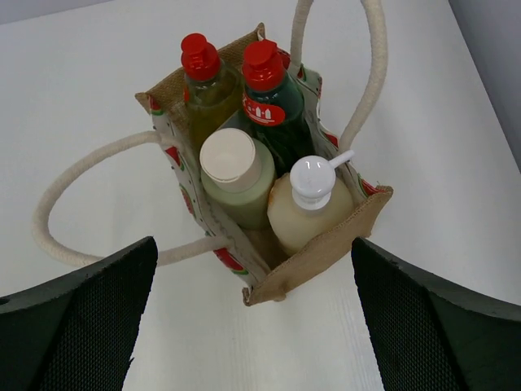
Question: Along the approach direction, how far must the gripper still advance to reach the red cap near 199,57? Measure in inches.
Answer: Approx. 6.2in.

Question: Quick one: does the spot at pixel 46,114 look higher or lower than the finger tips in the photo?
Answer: Higher.

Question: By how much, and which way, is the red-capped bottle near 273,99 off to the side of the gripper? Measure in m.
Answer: 0.015m right.

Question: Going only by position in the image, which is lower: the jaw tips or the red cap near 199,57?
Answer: The jaw tips.

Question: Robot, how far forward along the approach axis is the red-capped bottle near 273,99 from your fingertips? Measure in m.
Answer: Approx. 0.137m.

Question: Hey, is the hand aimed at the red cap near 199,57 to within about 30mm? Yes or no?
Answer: No.

